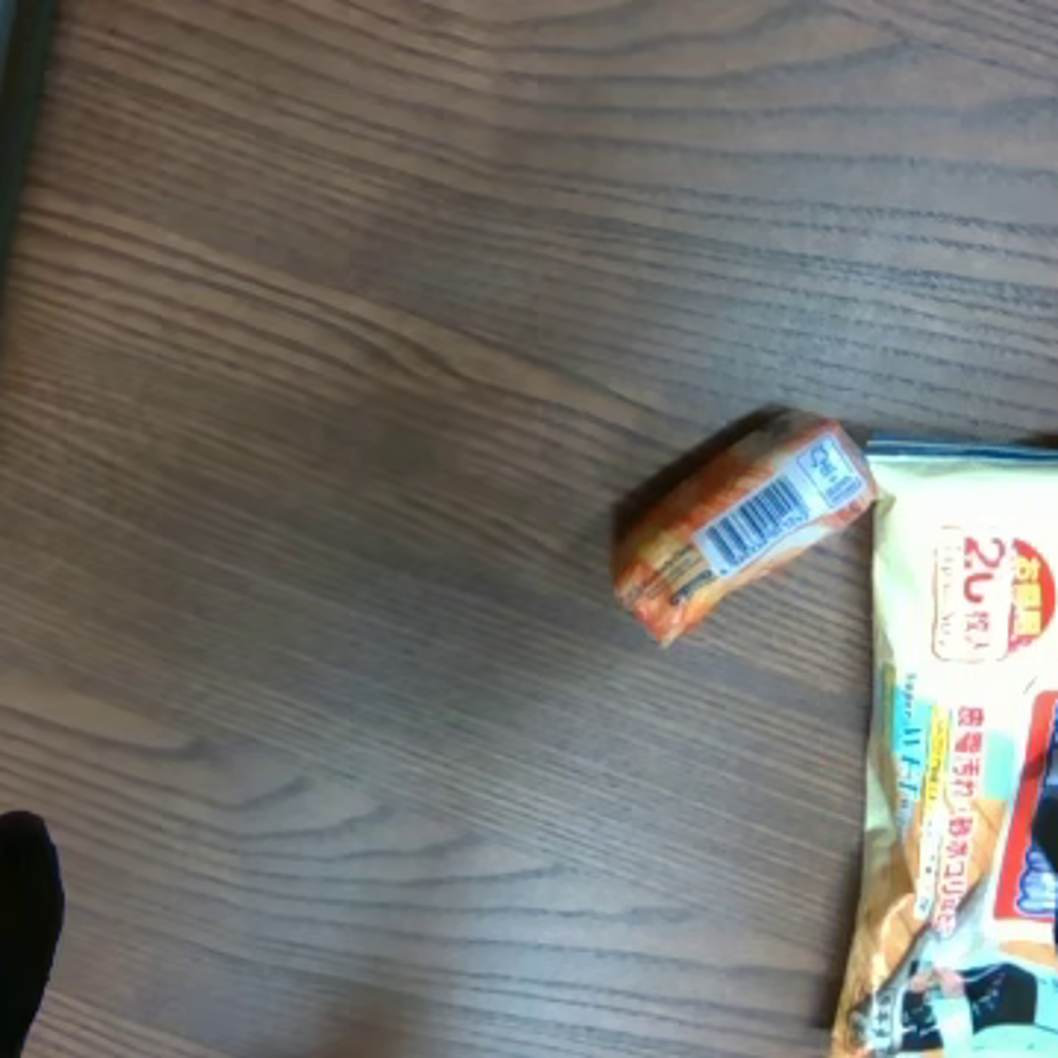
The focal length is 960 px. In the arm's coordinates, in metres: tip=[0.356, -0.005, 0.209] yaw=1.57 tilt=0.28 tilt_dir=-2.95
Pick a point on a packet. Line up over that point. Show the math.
Packet: pixel (783, 489)
Spot straight below the gripper: (579, 518)
Error right in the image ≈ 0.054 m
Error up in the image ≈ 0.018 m
Image right, in the arm's axes = (cos(yaw), sin(yaw)) = (cos(1.57), sin(1.57)) = (0.001, 1.000)
Image up, in the arm's axes = (-sin(yaw), cos(yaw)) = (-1.000, 0.001)
Move = error right * image right + error up * image up = 0.054 * (0.001, 1.000) + 0.018 * (-1.000, 0.001) = (-0.018, 0.054) m
Target = tip + move = (0.356, -0.005) + (-0.018, 0.054) = (0.338, 0.049) m
Length of the move = sqrt((-0.018)^2 + 0.054^2) = 0.057 m
Lined up before the move (within 0.02 m)? 0.057 >= 0.02, so no
